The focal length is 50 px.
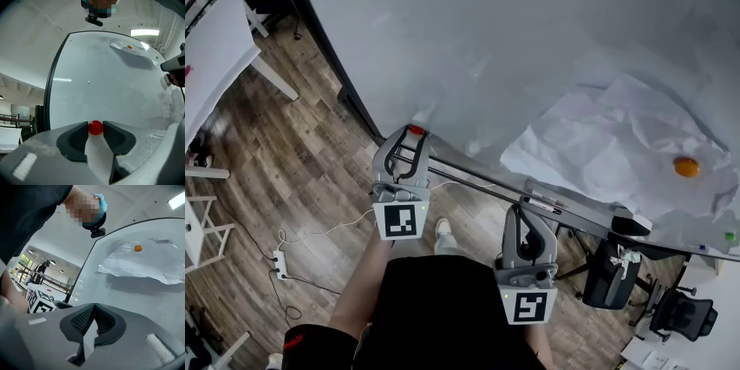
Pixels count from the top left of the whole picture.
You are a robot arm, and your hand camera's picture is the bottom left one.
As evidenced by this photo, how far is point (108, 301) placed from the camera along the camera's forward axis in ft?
0.545

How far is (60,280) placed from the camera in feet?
14.427

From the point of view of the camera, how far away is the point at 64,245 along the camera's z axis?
2.524 m

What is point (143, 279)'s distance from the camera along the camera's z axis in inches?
4.59

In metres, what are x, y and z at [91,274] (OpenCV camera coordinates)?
(-0.009, -0.019, 0.307)

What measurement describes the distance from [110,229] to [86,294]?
248.3 cm

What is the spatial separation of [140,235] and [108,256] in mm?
191

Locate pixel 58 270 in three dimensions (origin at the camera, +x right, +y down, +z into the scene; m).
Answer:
(-2.944, -0.591, 4.286)

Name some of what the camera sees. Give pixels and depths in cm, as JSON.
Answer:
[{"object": "orange magnet", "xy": [137, 248], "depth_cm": 15.4}, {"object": "crumpled paper", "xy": [144, 264], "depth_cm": 12.1}]

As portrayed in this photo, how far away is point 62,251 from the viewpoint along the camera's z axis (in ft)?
8.484

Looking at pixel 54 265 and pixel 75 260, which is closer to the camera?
pixel 75 260

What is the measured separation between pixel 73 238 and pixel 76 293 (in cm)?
309.1

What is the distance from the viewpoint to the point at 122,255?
0.642 ft

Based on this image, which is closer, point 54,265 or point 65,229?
point 65,229

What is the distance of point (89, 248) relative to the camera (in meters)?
2.728

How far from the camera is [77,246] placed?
2.652 meters

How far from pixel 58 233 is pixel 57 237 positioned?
205 millimetres
